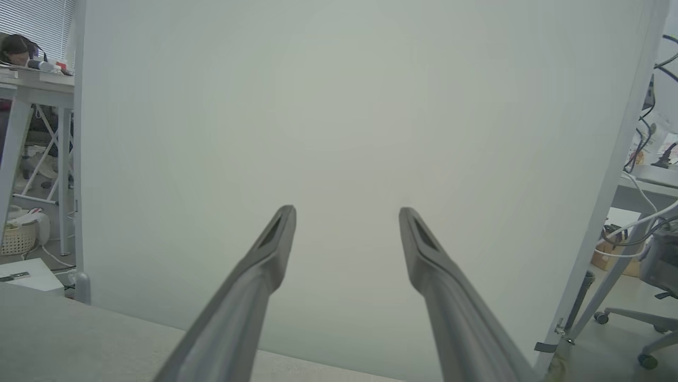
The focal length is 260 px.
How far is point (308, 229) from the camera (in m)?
0.496
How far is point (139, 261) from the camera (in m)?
0.547
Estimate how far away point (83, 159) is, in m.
0.533
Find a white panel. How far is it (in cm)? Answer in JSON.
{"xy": [344, 106], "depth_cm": 45.5}
